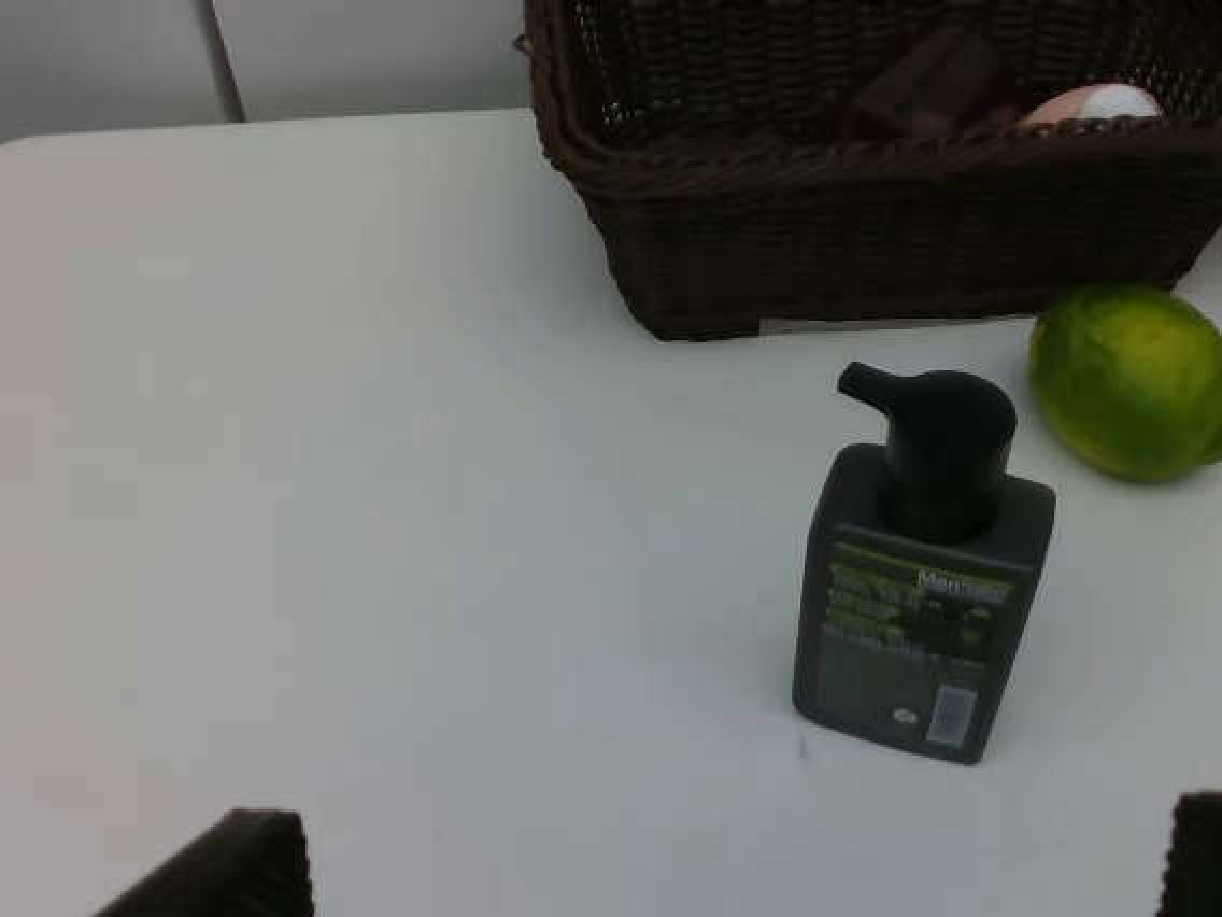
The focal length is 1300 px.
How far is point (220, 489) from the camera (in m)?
0.483
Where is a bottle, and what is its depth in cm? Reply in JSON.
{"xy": [930, 539], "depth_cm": 34.5}
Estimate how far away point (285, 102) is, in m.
0.649
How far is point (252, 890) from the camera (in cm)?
10.6
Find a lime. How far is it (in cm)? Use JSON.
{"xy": [1134, 375], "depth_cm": 46.1}
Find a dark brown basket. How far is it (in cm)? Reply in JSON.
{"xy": [685, 113], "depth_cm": 61.3}
